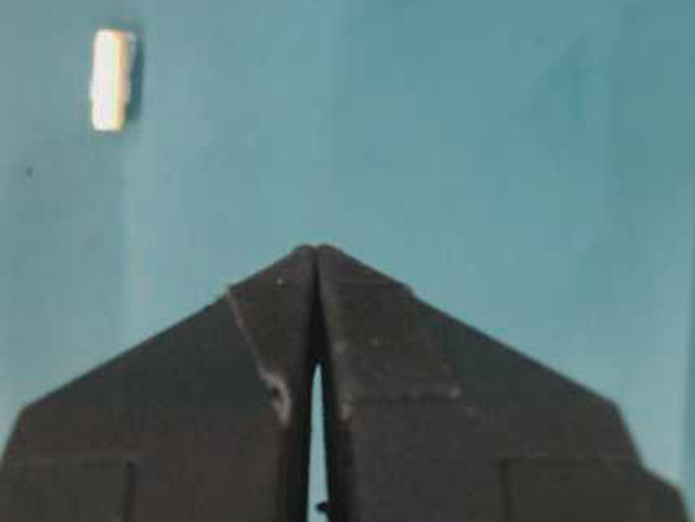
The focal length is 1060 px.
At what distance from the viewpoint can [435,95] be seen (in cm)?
26.0

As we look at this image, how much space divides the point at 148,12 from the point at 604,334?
0.452 feet

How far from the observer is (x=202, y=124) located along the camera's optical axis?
260 millimetres

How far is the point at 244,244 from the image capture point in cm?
26.3

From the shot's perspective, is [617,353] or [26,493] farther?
[617,353]

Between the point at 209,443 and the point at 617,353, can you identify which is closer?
the point at 209,443

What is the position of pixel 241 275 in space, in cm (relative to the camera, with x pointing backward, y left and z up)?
(-26.4, 2.6, -0.4)

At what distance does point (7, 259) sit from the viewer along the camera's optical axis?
0.263 m

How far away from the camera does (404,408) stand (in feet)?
0.311

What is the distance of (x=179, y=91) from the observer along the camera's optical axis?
25.9cm

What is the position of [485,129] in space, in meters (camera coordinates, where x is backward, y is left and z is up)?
(-0.260, -0.034, 0.032)

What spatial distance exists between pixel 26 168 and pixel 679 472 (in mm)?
180

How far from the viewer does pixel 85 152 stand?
261 millimetres

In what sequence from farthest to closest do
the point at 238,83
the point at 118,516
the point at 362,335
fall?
the point at 238,83, the point at 362,335, the point at 118,516

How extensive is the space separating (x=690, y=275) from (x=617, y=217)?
0.076 ft

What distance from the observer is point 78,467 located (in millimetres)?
83

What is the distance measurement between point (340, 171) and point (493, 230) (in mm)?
40

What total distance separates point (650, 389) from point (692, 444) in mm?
18

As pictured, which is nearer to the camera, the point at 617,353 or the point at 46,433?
the point at 46,433

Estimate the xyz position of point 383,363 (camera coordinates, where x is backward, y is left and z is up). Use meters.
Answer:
(-0.106, -0.004, -0.010)

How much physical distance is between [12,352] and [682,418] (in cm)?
16.9

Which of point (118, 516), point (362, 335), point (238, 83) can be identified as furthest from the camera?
point (238, 83)

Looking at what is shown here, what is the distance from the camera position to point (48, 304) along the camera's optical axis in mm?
265
